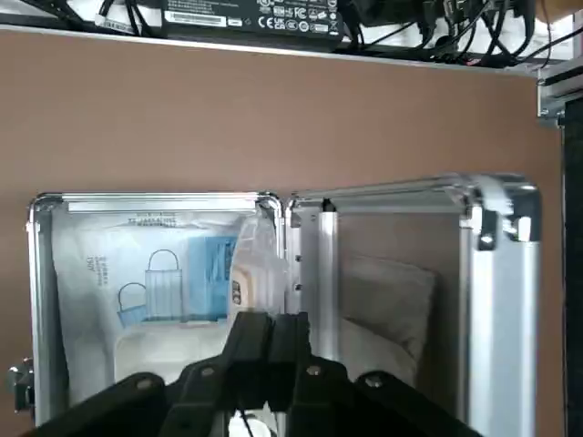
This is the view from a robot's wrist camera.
- Which object has the greater depth, pixel (x=568, y=318) or pixel (x=148, y=153)?
- Pixel (x=568, y=318) is more distant.
- Which object has the greater depth, pixel (x=209, y=376) or pixel (x=108, y=162)?
- Pixel (x=108, y=162) is more distant.
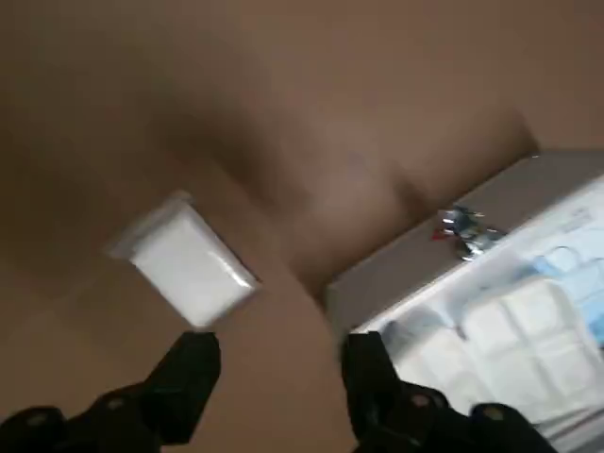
- Which object has the greater depth, the medicine box at (x=190, y=267) or the kit at (x=491, y=312)?
- The medicine box is more distant.
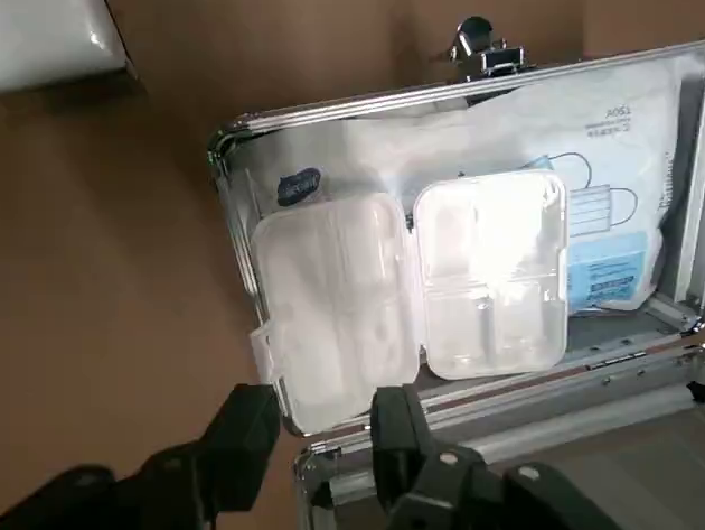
- Which object has the greater depth, pixel (x=157, y=277) or the triangular bandage at (x=485, y=136)?
- Pixel (x=157, y=277) is more distant.
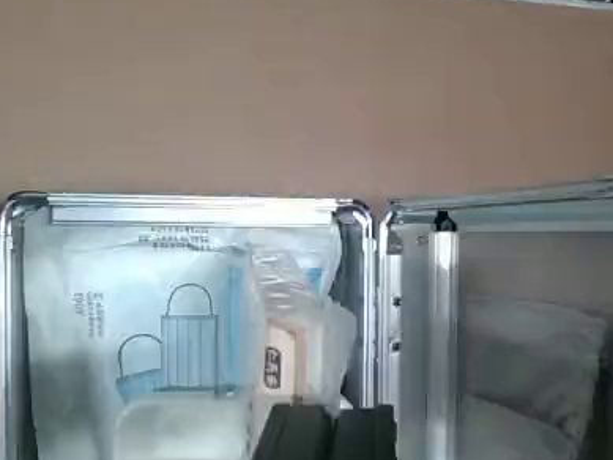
- Which object has the greater depth, pixel (x=525, y=93) or pixel (x=445, y=397)?
- Pixel (x=525, y=93) is more distant.
